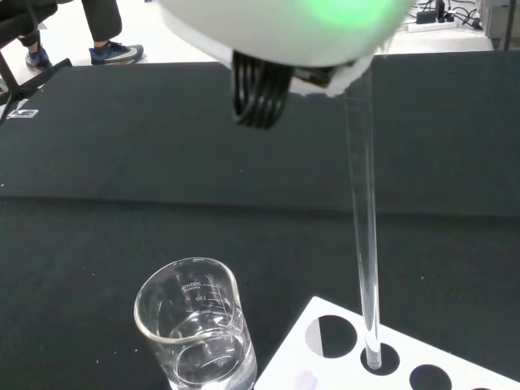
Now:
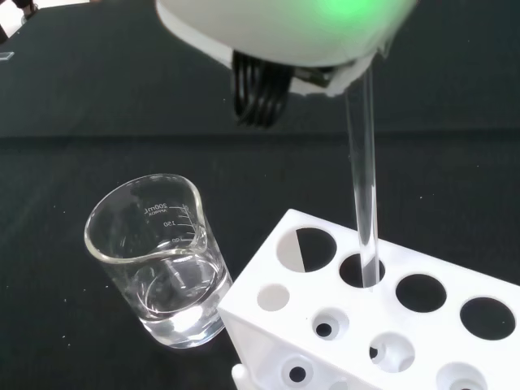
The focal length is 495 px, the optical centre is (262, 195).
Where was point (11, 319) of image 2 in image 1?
[46, 379]
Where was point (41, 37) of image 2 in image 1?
[66, 97]
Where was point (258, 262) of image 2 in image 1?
[289, 346]
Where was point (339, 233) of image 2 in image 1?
[357, 322]
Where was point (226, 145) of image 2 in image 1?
[244, 216]
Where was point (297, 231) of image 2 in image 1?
[320, 317]
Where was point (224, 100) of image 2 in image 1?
[241, 171]
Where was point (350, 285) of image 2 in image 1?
[371, 373]
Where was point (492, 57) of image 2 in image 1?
[485, 145]
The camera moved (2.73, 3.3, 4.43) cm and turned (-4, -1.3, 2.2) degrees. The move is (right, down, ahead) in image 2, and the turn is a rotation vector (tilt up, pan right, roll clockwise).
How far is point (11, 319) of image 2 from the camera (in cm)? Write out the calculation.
Same point in image 1: (46, 379)
Lens distortion: small
Corrected for the turn = (46, 379) rotated by (4, 1.3, -2.2) degrees = (70, 347)
Parallax in x = 70 - 11 = 59 px
Pixels from centre = 70 - 262 = -192 px
Depth = (focal length * move right - pixels from centre * move ahead) / parallax = (495 * 2.73 - (-192) * 4.43) / 59 = (1351.35 - (-850.56)) / 59 = 2201.91 / 59 = 37.3 cm
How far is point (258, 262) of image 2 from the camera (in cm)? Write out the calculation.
Same point in image 1: (289, 346)
Lens distortion: small
Corrected for the turn = (289, 346) rotated by (4, 1.3, -2.2) degrees = (305, 308)
Parallax in x = 305 - 258 = 47 px
Pixels from centre = 305 - 262 = 43 px
Depth = (focal length * move right - pixels from centre * move ahead) / parallax = (495 * 2.73 - 43 * 4.43) / 47 = (1351.35 - 190.49) / 47 = 1160.86 / 47 = 24.7 cm
